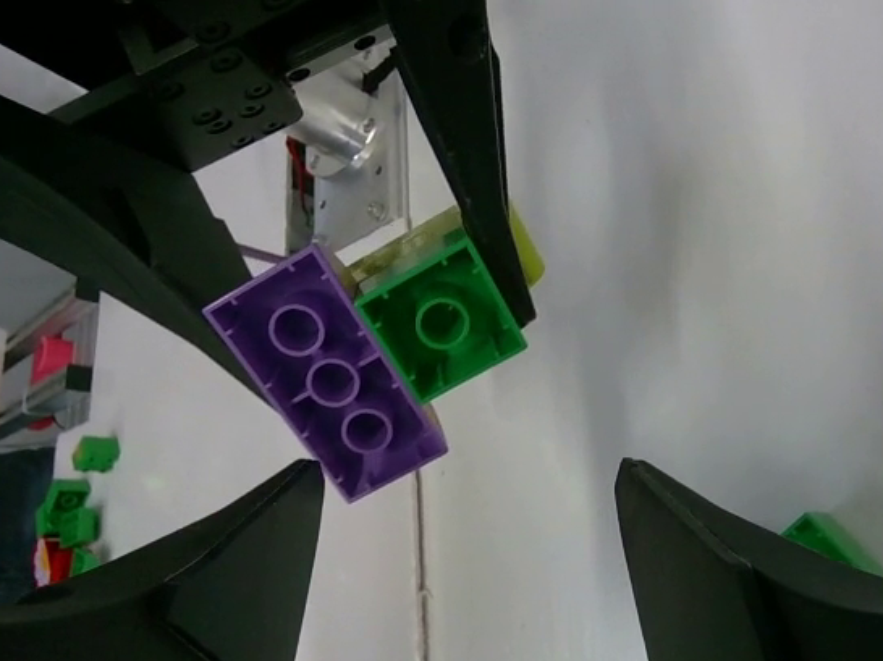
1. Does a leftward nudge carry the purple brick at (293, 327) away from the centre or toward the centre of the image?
away from the centre
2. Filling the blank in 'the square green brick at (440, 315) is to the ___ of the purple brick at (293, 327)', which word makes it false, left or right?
left
